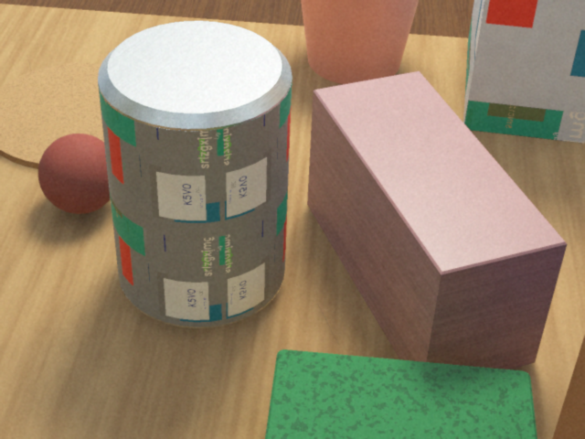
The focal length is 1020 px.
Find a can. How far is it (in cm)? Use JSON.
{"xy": [197, 170], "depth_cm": 37.7}
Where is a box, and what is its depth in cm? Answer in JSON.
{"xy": [430, 225], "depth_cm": 38.8}
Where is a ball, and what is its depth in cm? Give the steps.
Position in the image: (75, 174)
Endpoints: (68, 135), (76, 213)
Span in pixels = √((76 − 68)² + (213 − 135)²) = 78 px
Physical span ≈ 3.6 cm
Depth = focal length × physical span / span in pixels = 1020 × 3.6 / 78 = 47.1 cm
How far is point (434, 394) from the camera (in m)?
0.373
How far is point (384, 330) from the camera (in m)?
0.435
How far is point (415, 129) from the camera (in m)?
0.436
